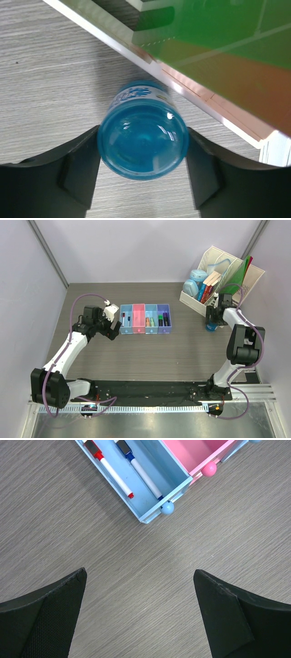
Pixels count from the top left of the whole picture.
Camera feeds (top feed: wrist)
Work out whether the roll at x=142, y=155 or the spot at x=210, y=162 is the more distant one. roll at x=142, y=155
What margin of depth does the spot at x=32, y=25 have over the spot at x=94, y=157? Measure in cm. 3.6
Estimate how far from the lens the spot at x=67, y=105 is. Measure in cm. 18.5
